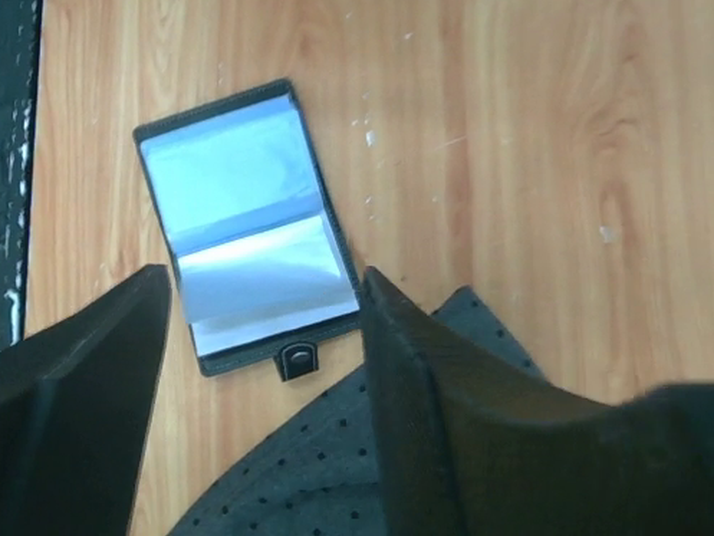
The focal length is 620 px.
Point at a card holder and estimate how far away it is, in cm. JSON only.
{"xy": [260, 259], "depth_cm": 35.8}
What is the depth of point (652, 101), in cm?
37.8
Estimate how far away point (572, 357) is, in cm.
36.1
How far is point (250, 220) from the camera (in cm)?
36.6
